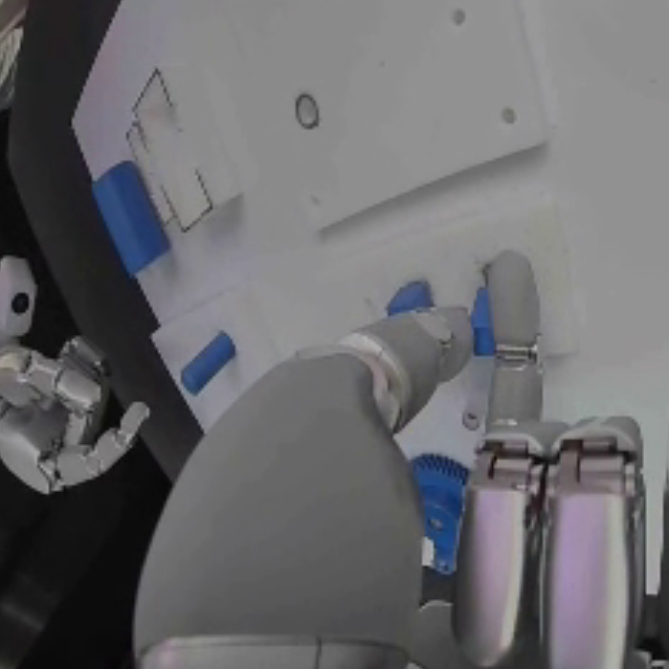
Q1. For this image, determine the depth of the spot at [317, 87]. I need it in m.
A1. approx. 0.150 m

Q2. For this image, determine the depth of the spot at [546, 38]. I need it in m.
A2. approx. 0.099 m

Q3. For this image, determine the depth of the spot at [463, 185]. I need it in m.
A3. approx. 0.139 m

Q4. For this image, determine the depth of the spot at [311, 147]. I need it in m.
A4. approx. 0.164 m

